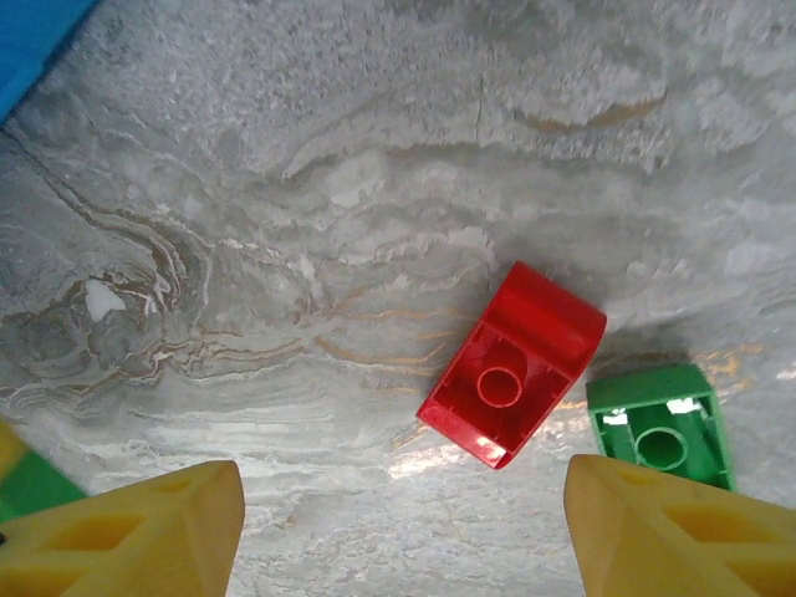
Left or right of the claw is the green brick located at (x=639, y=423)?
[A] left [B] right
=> B
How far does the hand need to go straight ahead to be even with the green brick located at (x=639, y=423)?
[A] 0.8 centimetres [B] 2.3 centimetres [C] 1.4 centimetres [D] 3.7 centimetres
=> D
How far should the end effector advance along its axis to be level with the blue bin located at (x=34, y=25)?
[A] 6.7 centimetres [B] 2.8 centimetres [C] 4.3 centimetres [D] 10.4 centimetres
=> D
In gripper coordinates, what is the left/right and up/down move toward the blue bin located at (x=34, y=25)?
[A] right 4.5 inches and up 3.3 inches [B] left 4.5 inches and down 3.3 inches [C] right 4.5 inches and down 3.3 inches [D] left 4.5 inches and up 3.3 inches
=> D
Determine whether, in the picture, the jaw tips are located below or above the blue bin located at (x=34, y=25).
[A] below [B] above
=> A
